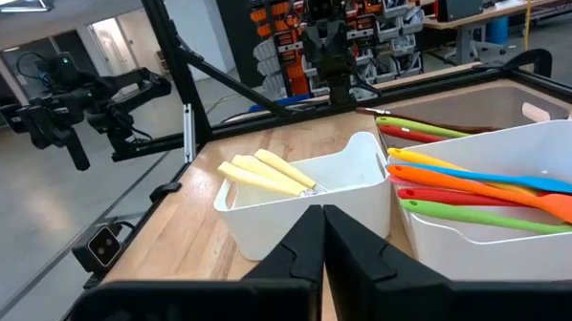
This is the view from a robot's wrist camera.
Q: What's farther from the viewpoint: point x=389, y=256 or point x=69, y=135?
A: point x=69, y=135
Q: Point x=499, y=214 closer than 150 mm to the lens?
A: nope
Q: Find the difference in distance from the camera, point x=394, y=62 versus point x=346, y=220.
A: 2153 mm
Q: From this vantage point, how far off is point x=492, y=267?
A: 247 mm
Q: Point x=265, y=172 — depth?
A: 406 mm
